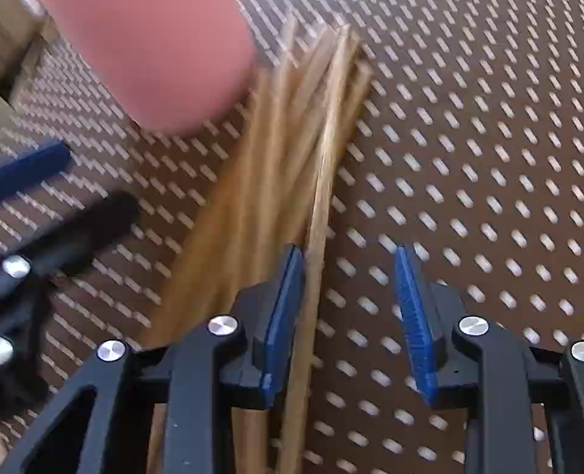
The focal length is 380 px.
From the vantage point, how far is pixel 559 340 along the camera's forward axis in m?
0.110

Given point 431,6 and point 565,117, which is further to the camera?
point 431,6

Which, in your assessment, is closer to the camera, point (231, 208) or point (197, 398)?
point (197, 398)

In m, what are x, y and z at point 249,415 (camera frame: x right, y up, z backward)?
(-0.017, -0.065, -0.125)

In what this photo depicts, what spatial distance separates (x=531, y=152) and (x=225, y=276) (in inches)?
5.44

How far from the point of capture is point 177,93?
0.156 m

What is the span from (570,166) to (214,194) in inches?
6.18

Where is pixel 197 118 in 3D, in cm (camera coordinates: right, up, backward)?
(-4.7, 5.6, -17.4)

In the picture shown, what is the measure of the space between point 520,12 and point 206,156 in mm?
195

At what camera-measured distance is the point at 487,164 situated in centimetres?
13.9

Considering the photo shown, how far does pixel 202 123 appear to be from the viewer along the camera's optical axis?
17.7 cm

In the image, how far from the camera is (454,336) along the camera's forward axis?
81 millimetres

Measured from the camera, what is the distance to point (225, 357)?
0.271 feet

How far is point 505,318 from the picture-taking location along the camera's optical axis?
11.9 centimetres

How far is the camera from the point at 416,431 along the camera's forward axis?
0.114 metres

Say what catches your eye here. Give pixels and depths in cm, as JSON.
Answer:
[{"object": "cup", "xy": [146, 17], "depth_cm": 11.5}]

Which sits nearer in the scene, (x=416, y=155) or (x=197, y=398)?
(x=197, y=398)

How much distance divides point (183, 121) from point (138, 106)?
0.95 inches
